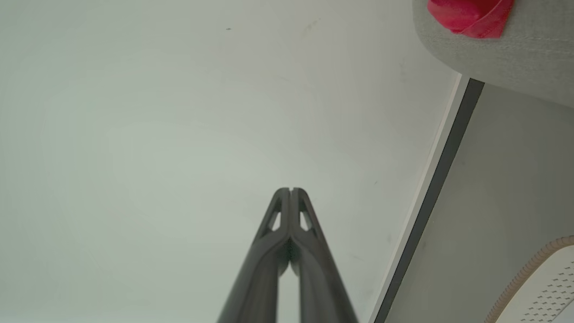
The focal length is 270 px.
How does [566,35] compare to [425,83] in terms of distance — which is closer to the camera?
[566,35]

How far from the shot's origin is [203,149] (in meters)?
0.661

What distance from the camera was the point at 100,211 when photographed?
718 mm

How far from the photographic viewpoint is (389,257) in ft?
2.792

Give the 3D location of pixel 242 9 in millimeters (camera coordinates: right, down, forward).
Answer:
(-87, -300, 541)

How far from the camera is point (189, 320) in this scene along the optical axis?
3.064 ft

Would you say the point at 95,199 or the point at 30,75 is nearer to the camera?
the point at 30,75

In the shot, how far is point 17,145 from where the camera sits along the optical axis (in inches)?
24.67

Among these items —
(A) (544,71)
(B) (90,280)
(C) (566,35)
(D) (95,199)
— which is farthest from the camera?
(B) (90,280)

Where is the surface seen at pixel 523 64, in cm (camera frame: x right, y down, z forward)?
(18.8, -7.7, 20.3)

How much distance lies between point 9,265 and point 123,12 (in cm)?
85.8

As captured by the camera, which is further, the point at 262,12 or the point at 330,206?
the point at 330,206

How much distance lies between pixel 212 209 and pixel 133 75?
1.228 ft

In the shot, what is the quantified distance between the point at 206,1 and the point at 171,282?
0.802 metres

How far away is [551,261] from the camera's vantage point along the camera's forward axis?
321 millimetres

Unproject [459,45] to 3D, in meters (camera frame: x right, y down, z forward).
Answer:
(0.176, -0.118, 0.268)

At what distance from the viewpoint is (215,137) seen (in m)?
0.650

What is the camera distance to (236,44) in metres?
0.567

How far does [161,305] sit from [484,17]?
3.594ft

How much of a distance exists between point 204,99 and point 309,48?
0.257 meters

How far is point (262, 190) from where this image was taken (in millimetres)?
719

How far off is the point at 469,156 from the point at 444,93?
175 mm

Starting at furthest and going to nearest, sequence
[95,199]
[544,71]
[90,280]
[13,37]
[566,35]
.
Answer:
[90,280]
[95,199]
[13,37]
[544,71]
[566,35]
